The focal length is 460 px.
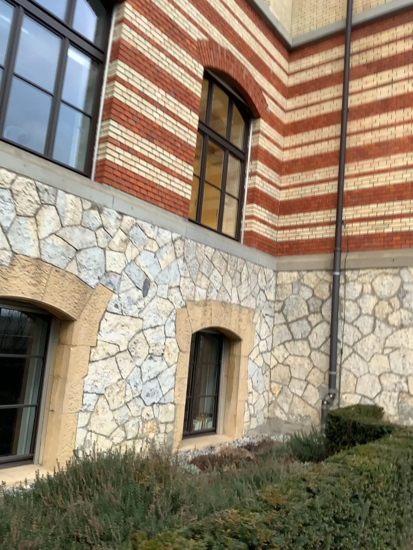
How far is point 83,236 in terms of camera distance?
492cm

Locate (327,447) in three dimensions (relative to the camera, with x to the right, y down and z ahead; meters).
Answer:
(1.27, 1.87, 4.78)

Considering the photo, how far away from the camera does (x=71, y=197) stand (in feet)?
15.7

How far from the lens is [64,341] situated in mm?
4898

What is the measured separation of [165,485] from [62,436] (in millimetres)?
2008

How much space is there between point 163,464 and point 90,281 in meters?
2.24

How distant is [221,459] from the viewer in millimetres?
4445

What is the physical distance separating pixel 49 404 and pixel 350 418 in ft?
10.4

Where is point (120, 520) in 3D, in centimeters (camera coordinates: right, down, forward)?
(-50, 147, 266)

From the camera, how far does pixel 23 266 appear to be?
170 inches

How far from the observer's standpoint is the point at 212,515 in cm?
185

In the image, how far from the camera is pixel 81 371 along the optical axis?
486 cm

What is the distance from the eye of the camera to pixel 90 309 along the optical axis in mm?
4902

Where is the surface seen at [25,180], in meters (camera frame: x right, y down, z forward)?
(-1.71, -0.84, 4.33)

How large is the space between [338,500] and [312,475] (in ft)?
0.63

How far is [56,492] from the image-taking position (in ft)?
10.0
